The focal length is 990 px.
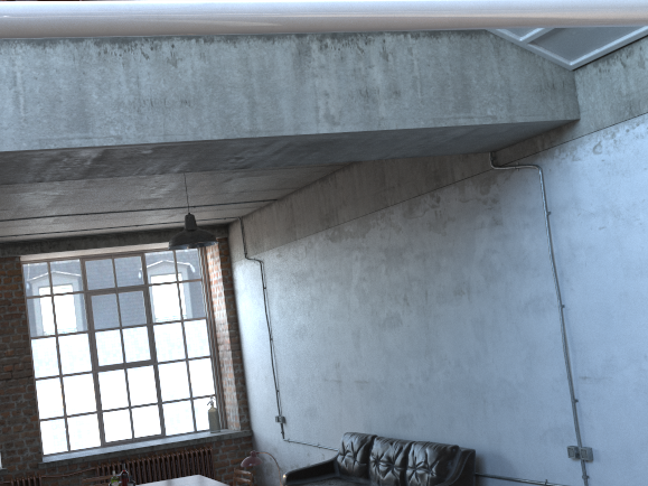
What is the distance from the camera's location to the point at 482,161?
8.31 meters

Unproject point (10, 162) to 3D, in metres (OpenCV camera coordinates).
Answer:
(-1.90, -0.49, 5.91)

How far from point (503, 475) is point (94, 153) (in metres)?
4.53

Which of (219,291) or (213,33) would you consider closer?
(213,33)

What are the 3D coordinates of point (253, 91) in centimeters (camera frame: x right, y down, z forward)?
(-44, -95, 621)

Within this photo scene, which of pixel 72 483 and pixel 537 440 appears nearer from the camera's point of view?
pixel 537 440

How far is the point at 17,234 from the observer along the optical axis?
12773 mm

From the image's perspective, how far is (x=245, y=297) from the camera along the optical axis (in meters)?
14.2

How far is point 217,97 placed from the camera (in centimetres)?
612

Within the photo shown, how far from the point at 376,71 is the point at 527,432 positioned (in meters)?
3.29

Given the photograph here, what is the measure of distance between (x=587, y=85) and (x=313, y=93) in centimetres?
200

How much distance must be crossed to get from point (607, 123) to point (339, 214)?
449cm

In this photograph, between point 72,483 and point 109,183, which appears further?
point 72,483

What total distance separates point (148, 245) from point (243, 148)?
27.1 feet

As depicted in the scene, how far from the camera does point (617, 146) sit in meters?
6.82

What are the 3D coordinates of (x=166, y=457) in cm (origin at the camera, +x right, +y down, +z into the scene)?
(-223, 303, 1384)

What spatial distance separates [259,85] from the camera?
623cm

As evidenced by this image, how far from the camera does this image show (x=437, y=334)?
9248 millimetres

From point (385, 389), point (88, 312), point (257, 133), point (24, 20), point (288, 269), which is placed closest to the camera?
point (24, 20)

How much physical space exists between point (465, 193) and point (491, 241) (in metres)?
0.55

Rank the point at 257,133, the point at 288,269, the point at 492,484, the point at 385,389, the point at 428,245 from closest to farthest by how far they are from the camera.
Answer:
the point at 257,133
the point at 492,484
the point at 428,245
the point at 385,389
the point at 288,269

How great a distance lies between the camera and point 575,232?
23.9 ft

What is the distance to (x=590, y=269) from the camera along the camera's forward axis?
23.5ft
